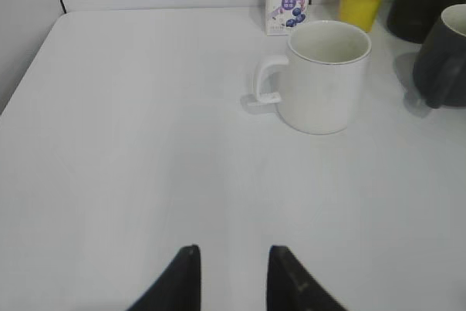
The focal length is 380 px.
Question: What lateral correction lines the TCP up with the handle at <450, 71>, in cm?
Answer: That's 22.8 cm to the right.

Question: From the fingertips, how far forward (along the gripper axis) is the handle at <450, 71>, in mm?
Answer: About 302 mm along the axis.

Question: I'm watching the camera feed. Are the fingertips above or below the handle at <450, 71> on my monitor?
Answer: In the picture, the fingertips are below the handle at <450, 71>.

